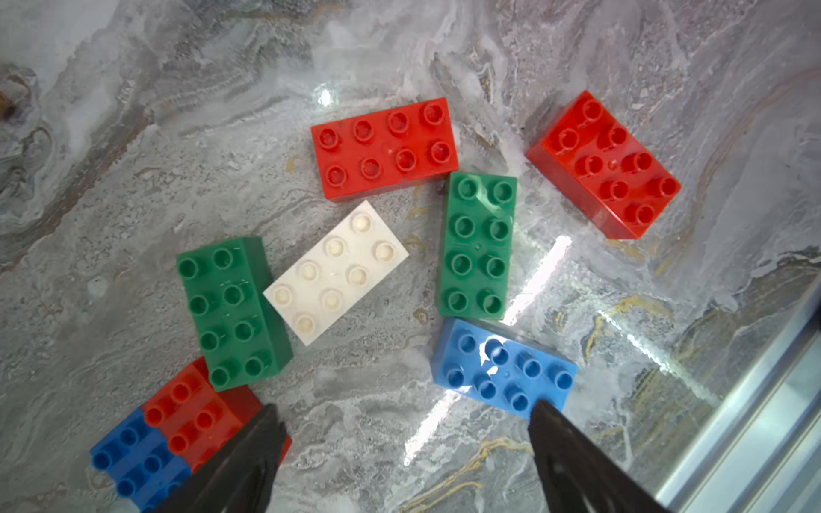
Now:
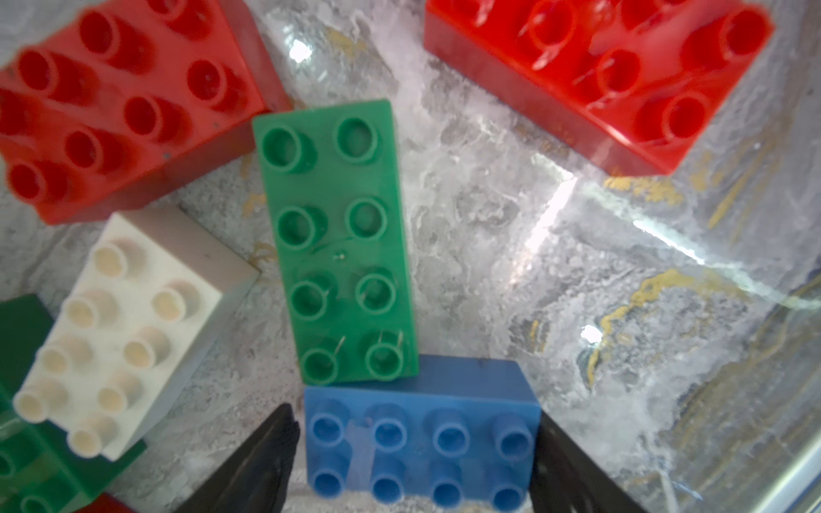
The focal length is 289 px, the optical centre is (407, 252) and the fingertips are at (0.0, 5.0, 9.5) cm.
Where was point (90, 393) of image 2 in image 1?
[313, 295]
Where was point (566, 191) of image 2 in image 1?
[585, 241]
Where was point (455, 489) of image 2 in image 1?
[526, 400]
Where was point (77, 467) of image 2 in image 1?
[279, 346]
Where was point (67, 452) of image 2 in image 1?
[288, 331]
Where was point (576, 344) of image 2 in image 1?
[581, 331]
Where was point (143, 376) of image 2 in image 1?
[347, 291]
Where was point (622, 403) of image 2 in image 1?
[604, 374]
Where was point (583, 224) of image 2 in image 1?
[591, 260]
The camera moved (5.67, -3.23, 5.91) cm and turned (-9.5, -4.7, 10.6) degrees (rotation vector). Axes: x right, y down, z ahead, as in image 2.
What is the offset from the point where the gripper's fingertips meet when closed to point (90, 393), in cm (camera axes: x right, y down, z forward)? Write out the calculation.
Same point in image 1: (313, 295)
Lens distortion: small
Corrected for the turn = (313, 295) rotated by (9.5, 4.7, -10.6) degrees = (344, 260)
Parallax in x = 344 - 90 = 254 px
Pixels from centre = 344 - 407 = -63 px
Depth = (focal length × move right - pixels from centre × move ahead) / parallax = (289 × 5.67 - (-63) × 5.91) / 254 = (1638.63 - (-372.33)) / 254 = 2010.96 / 254 = 7.9 cm
Right of the camera ≈ -8.7 cm
Down from the camera ≈ 3.7 cm
Offset = (right, down, depth) - fingertips = (-8.7, 3.7, 7.9) - (0.0, 5.0, 9.5) = (-8.7, -1.3, -1.6) cm
Between the fingers? no
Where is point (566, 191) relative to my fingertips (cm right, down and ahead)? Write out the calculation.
Same point in image 1: (585, 241)
Lens distortion: small
Corrected for the turn = (585, 241) rotated by (9.5, 4.7, -10.6) degrees = (615, 152)
Parallax in x = 615 - 566 = 49 px
Pixels from centre = 615 - 407 = 208 px
Depth = (focal length × move right - pixels from centre × move ahead) / parallax = (289 × 5.67 - 208 × 5.91) / 49 = (1638.63 - 1229.28) / 49 = 409.35 / 49 = 8.4 cm
Right of the camera = (x - centre x) × depth / focal length = (566 - 407) × 8.4 / 289 = 4.6 cm
Down from the camera = (y - centre y) × depth / focal length = (191 - 252) × 8.4 / 289 = -1.8 cm
Offset = (right, down, depth) - fingertips = (4.6, -1.8, 8.4) - (0.0, 5.0, 9.5) = (4.6, -6.8, -1.1) cm
Between the fingers? no
